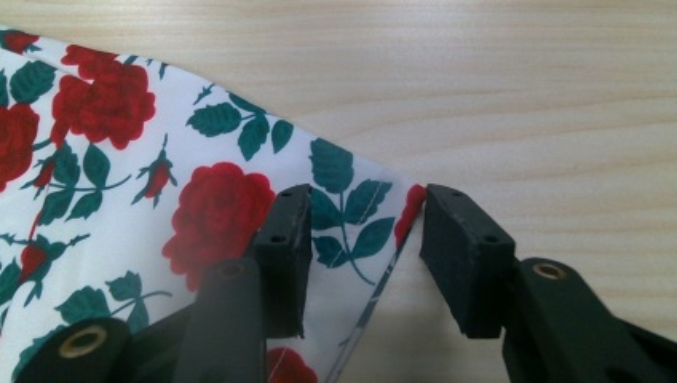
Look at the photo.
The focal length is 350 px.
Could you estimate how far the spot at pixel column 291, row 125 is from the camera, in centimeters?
12.7 centimeters

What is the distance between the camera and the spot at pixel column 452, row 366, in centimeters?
10.1 centimeters

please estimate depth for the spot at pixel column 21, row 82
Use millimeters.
133 millimeters

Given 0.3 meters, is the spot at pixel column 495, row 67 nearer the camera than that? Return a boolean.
True

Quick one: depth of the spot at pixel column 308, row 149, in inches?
4.9 inches

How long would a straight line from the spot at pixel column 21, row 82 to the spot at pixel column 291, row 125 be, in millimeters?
106 millimeters

